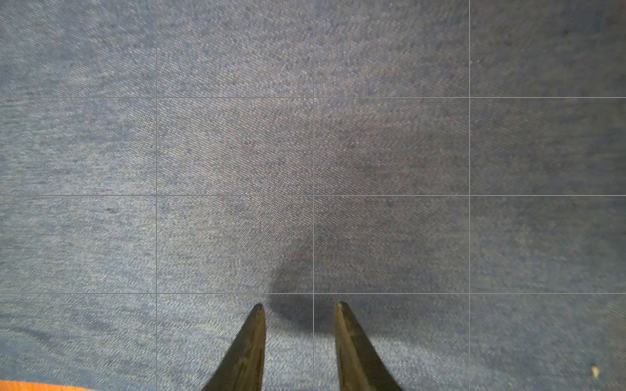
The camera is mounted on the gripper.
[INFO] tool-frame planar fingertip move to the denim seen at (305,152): Right: 0.3 centimetres and up: 6.0 centimetres
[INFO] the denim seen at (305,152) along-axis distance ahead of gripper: 2.6 centimetres
